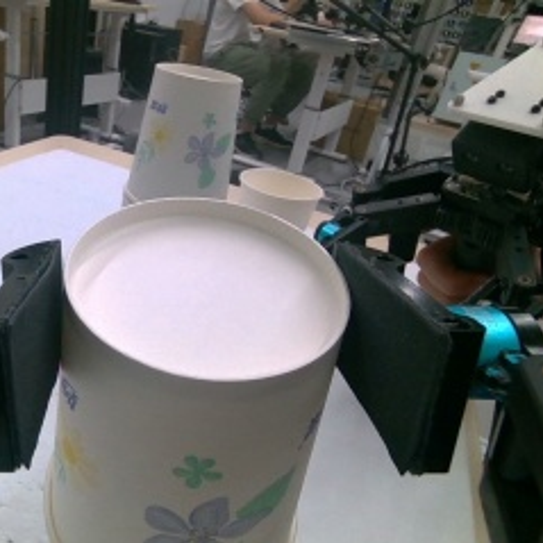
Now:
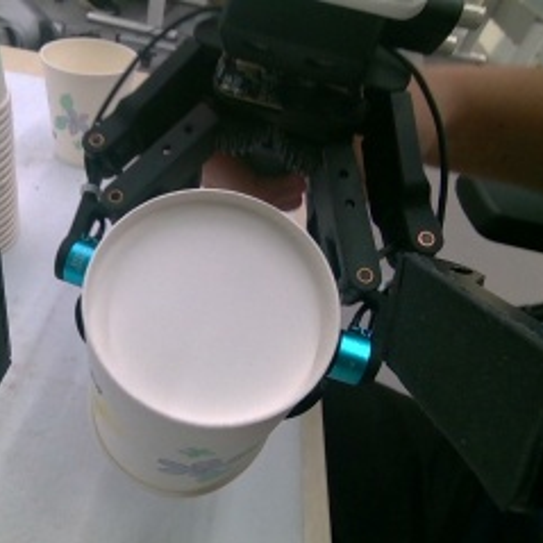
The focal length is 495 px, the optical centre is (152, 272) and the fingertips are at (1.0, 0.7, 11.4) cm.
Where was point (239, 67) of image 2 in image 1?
[460, 179]
